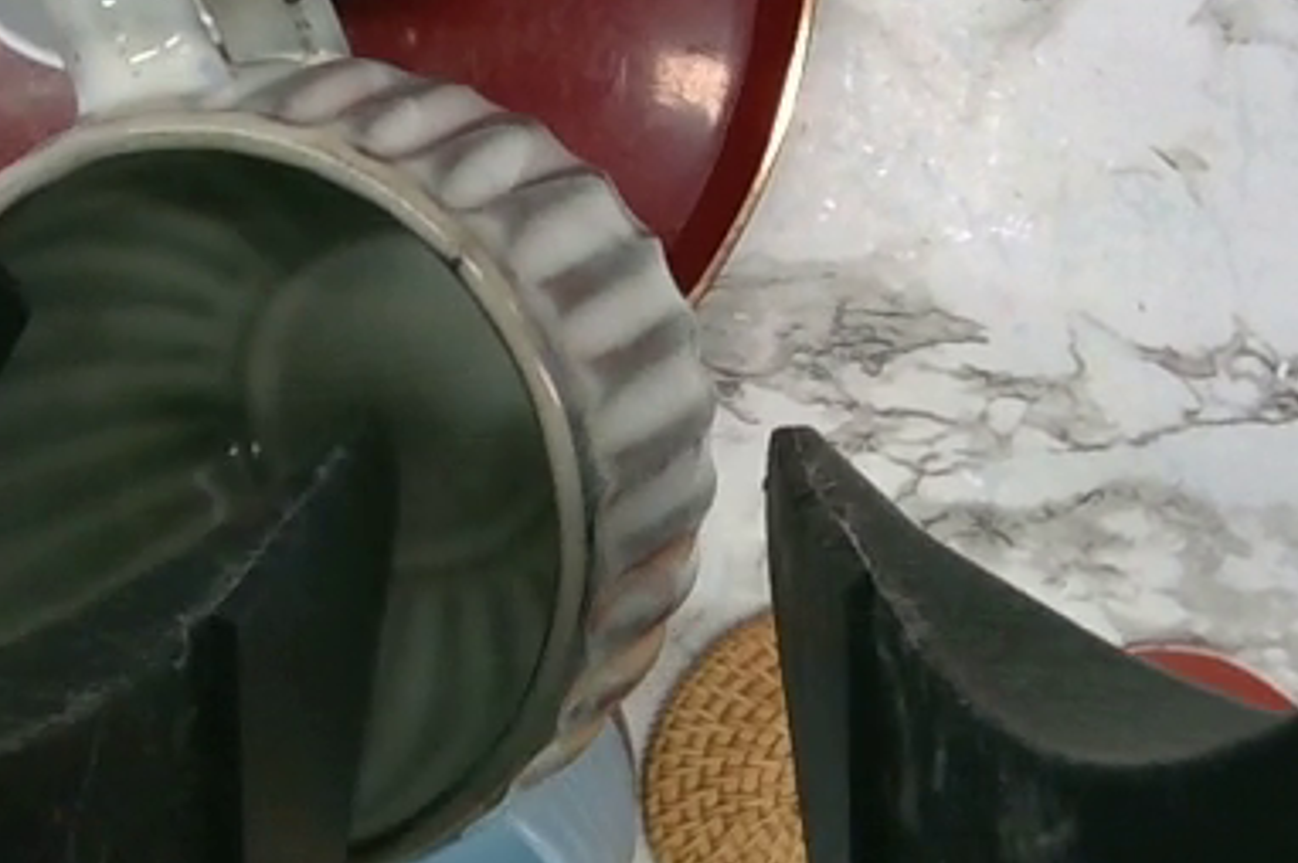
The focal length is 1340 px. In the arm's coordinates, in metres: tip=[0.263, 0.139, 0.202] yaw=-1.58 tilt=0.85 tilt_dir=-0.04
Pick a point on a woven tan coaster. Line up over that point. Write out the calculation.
Woven tan coaster: pixel (722, 800)
Spot straight below the gripper: (576, 458)
Error right in the image ≈ 0.030 m
Error up in the image ≈ -0.116 m
Image right, in the arm's axes = (cos(yaw), sin(yaw)) = (cos(-1.58), sin(-1.58)) = (-0.009, -1.000)
Image up, in the arm's axes = (-sin(yaw), cos(yaw)) = (1.000, -0.009)
Move = error right * image right + error up * image up = 0.030 * (-0.009, -1.000) + (-0.116) * (1.000, -0.009) = (-0.116, -0.029) m
Goal = tip + move = (0.263, 0.139) + (-0.116, -0.029) = (0.147, 0.110) m
Distance to move = sqrt((-0.116)^2 + (-0.029)^2) = 0.120 m
Lined up to begin with (within 0.02 m)? 0.120 >= 0.02, so no
